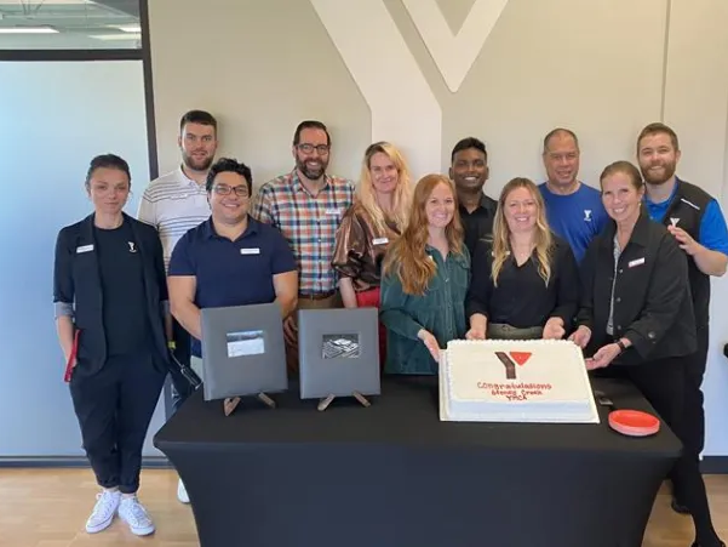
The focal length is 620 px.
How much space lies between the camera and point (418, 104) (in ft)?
9.87

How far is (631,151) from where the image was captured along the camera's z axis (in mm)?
2954

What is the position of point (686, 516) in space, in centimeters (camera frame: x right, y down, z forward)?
(143, 107, 266)

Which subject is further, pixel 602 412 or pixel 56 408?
pixel 56 408

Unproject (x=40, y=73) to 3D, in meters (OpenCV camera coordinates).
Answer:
(-1.60, -0.99, 3.17)

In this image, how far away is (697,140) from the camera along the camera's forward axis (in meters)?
2.87

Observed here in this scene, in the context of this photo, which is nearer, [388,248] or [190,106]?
[388,248]

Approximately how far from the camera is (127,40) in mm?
3130

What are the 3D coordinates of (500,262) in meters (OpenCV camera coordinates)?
(0.51, -0.04, 2.26)

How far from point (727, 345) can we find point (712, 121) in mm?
1088

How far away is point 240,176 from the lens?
2410 millimetres

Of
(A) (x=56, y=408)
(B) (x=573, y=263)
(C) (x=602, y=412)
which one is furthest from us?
(A) (x=56, y=408)

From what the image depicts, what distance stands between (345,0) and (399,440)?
7.19ft

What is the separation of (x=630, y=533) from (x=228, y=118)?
2.48 metres

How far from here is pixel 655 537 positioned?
2502 mm

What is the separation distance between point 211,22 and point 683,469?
2849mm

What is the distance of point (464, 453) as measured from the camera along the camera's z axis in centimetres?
164

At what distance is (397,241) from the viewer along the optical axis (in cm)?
232

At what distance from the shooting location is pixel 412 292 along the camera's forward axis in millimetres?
2238

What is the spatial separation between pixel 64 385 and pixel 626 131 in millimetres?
3174

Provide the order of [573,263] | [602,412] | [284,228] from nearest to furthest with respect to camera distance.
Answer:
[602,412] < [573,263] < [284,228]

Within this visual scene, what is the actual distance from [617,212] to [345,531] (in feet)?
4.62
